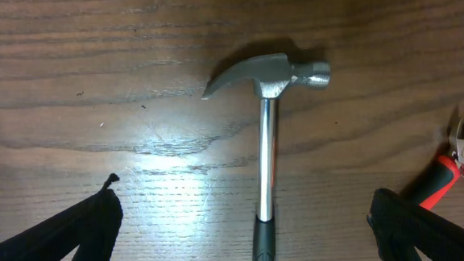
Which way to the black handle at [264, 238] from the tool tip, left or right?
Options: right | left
right
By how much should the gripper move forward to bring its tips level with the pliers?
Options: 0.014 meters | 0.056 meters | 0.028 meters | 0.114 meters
0.056 meters
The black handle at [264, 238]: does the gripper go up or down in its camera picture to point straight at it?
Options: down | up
down
